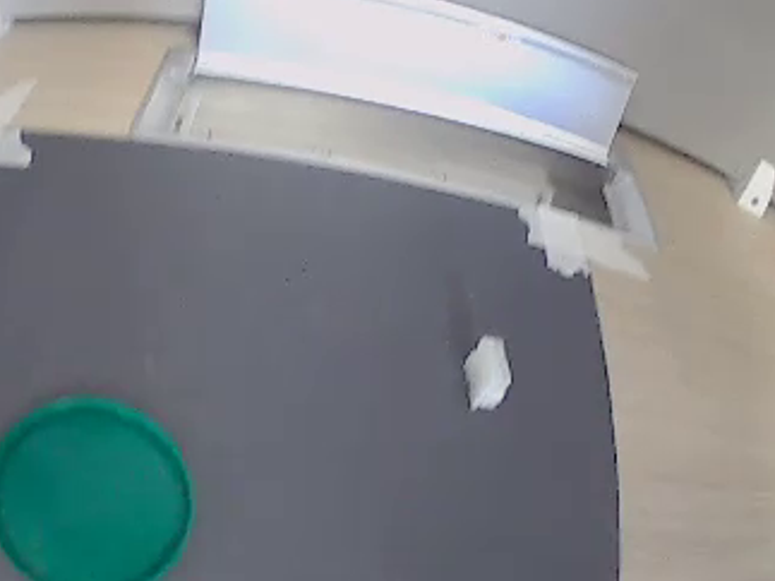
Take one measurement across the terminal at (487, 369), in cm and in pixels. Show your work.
True size ≈ 3.2 cm
Endpoints: (487, 337), (487, 409)
Size in pixels = 409 - 337 = 72 px
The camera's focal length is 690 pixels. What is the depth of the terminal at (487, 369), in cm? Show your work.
Distance = focal length * true size / size in pixels = 690 * 3.2 / 72 = 30.7 cm
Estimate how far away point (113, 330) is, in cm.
30.1
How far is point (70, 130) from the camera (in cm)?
36.8
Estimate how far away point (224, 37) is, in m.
0.415
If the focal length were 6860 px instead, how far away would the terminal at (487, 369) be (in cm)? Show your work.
Distance = focal length * true size / size in pixels = 6860 * 3.2 / 72 = 304.9 cm
